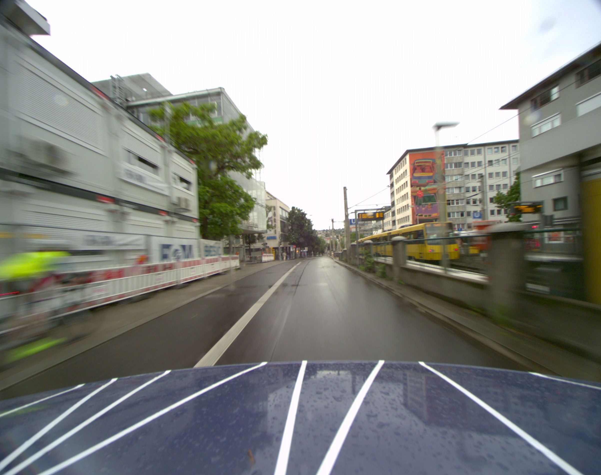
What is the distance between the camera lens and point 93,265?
5.81 metres

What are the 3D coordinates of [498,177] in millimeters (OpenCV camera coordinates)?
(44044, -13360, 50246)

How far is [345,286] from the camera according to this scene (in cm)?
906

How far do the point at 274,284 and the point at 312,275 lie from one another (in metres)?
3.55

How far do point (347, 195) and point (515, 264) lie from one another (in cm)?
1677

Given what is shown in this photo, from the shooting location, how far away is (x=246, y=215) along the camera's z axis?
15951mm

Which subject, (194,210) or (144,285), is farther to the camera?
(194,210)

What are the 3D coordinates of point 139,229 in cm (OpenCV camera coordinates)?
(-518, -24, 747)

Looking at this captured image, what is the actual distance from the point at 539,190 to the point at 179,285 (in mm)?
33958

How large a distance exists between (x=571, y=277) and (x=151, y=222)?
1021 cm

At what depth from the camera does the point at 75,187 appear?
549cm

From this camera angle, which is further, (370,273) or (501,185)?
(501,185)

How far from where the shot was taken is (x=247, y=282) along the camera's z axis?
427 inches

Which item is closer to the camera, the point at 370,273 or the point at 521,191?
the point at 370,273

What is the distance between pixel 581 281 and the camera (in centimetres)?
276

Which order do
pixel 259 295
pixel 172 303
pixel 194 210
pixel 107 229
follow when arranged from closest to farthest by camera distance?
pixel 107 229
pixel 172 303
pixel 259 295
pixel 194 210

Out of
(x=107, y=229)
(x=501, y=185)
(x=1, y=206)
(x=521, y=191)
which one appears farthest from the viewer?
(x=501, y=185)

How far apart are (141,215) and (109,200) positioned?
125 centimetres

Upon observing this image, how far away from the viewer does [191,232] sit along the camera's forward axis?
10810 millimetres

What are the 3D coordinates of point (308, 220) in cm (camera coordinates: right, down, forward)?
(217, -464, 6299)

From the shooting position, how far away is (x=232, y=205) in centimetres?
1518

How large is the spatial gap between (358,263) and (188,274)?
9836mm

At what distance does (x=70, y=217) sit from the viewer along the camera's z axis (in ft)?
17.6
